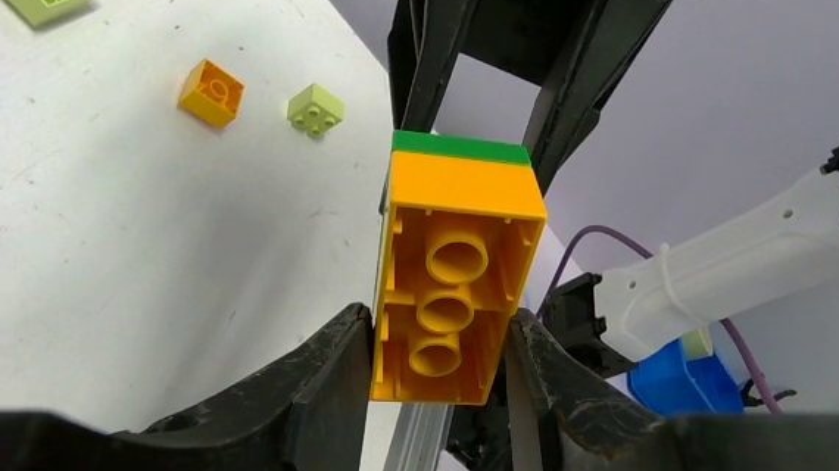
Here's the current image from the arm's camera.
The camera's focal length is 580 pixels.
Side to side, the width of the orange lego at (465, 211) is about 31 mm.
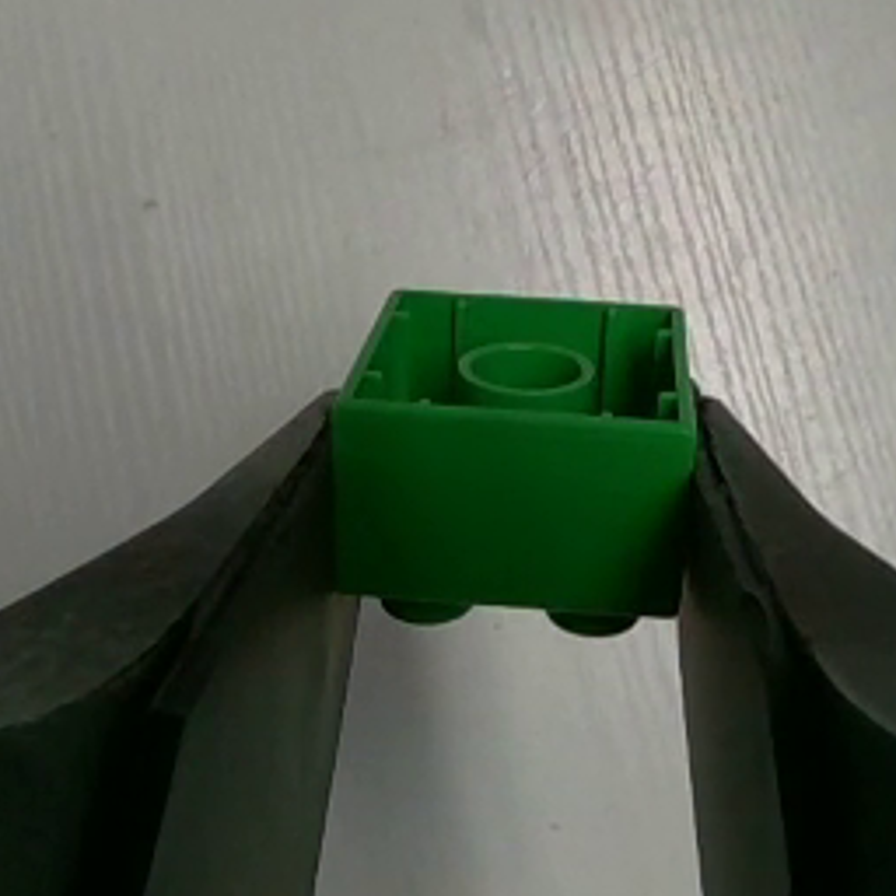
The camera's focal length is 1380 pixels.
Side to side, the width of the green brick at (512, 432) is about 33 mm.
